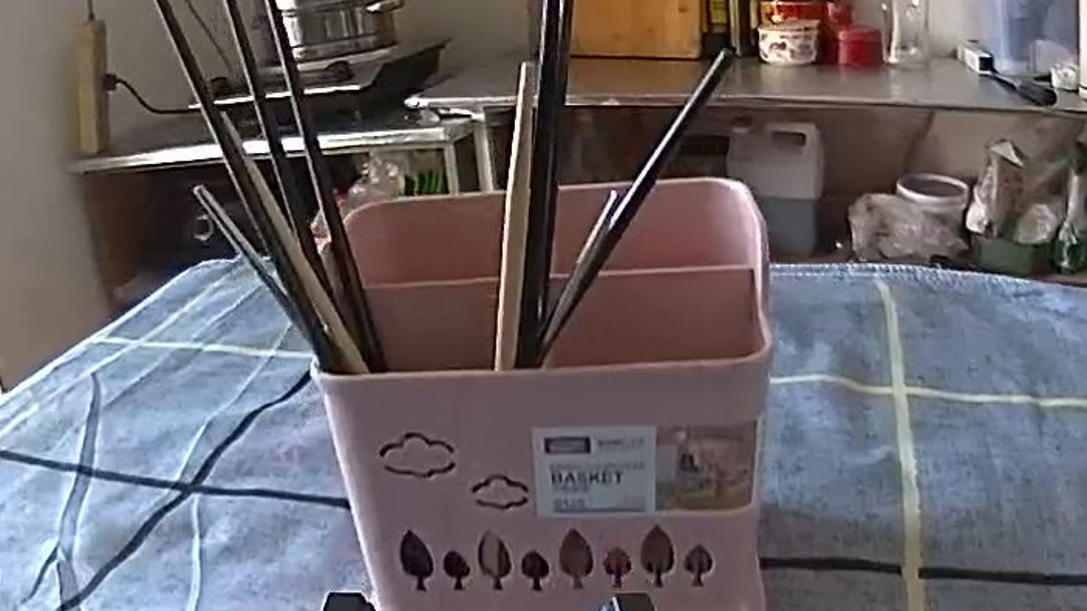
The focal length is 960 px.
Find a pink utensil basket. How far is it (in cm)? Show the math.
Pixel: (506, 503)
Endpoints: (329, 416), (765, 411)
Size in pixels = √((765 − 329)² + (416 − 411)²) = 436 px
Actual size ≈ 13.8 cm
Distance from the camera = focal length × actual size ÷ size in pixels = 960 × 13.8 ÷ 436 = 30.4 cm
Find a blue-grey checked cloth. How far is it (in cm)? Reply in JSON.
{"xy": [1066, 565], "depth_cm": 31.7}
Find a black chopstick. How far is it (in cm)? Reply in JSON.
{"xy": [602, 245], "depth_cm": 26.9}
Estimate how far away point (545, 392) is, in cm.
28.8
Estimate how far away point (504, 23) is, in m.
1.672
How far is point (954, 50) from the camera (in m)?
1.392
